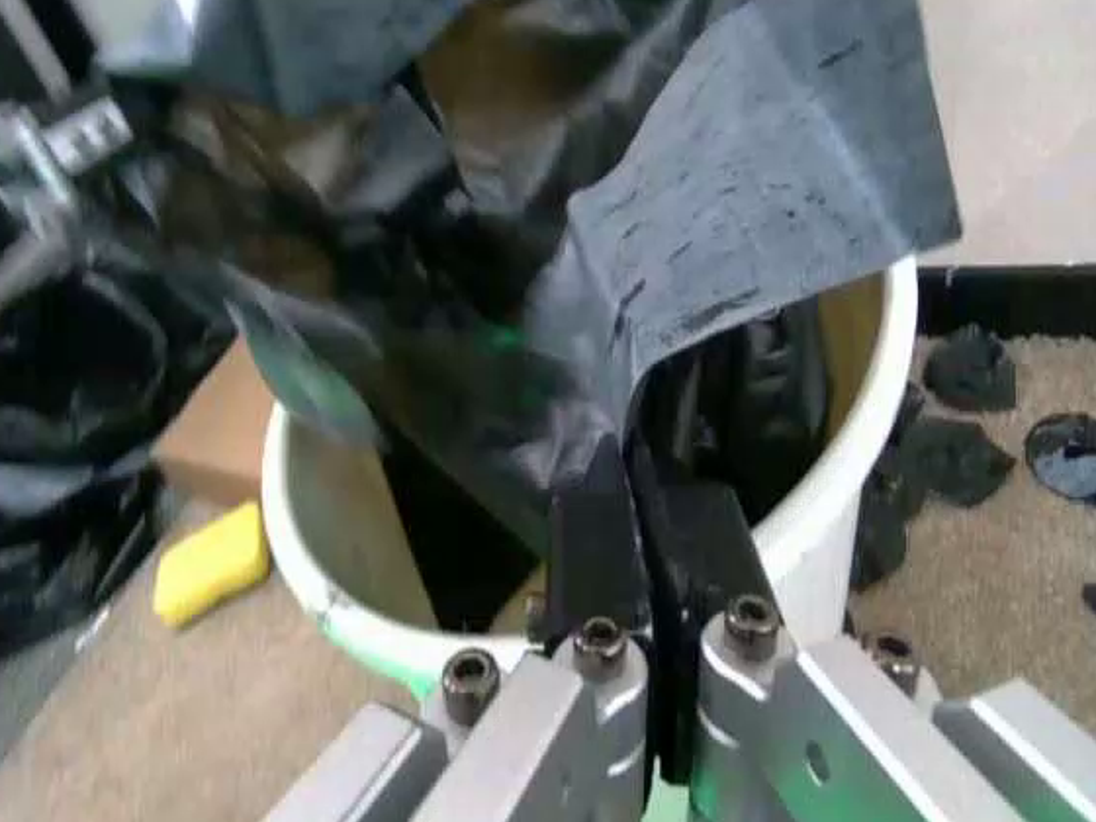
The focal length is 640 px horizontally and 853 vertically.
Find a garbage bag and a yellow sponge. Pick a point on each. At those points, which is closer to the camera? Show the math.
Garbage bag: at (1083, 456), depth ~ 45.0 cm
Yellow sponge: at (222, 560), depth ~ 63.3 cm
Comparison: 45.0 < 63.3
Closer: garbage bag
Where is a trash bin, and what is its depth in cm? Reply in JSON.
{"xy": [335, 527], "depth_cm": 24.8}
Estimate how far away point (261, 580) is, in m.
0.64
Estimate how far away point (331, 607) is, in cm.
18.9
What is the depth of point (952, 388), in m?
0.52
